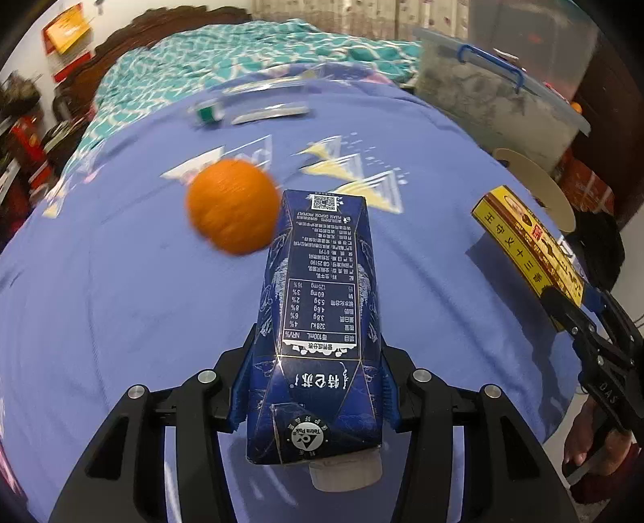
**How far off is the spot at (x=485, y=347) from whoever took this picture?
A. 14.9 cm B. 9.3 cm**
A

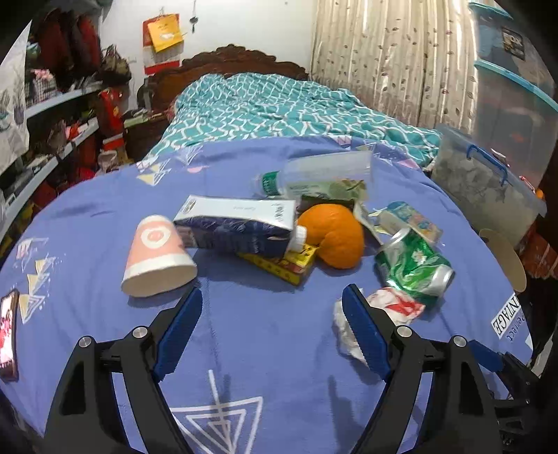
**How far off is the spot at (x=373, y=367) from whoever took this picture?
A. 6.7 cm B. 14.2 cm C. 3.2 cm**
A

